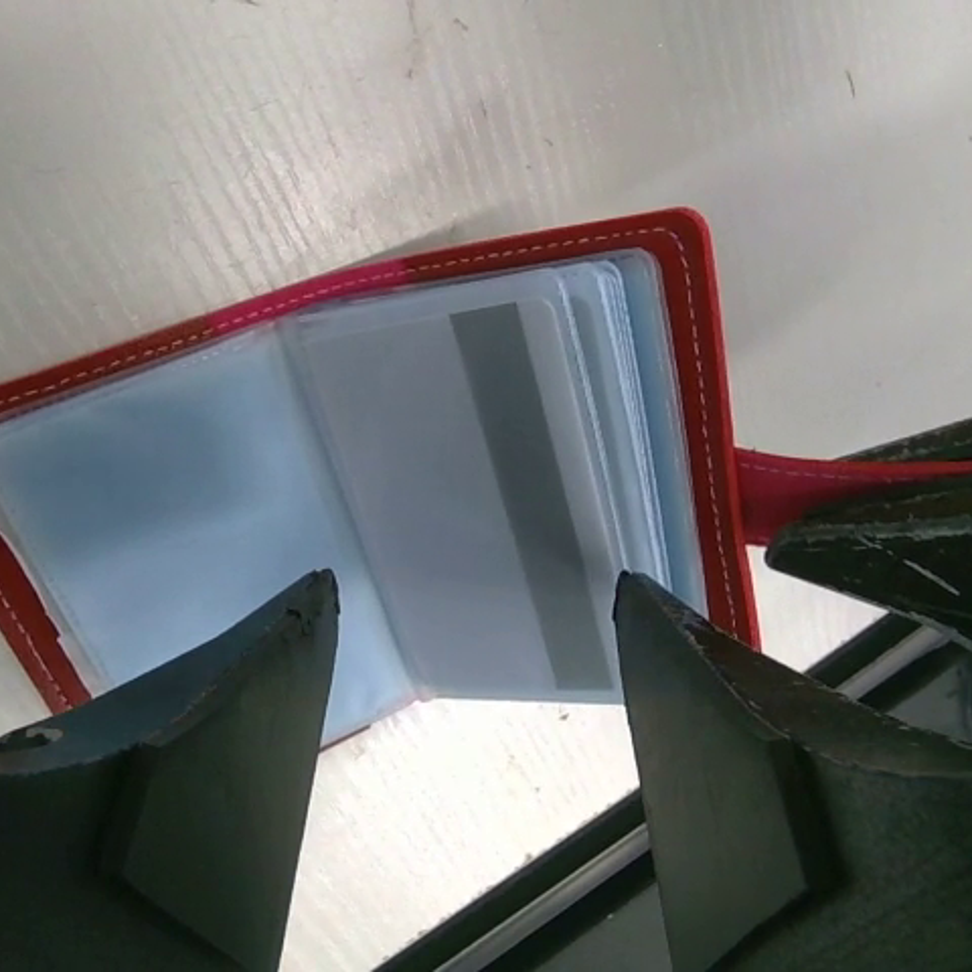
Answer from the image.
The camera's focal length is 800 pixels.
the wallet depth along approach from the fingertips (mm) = 22
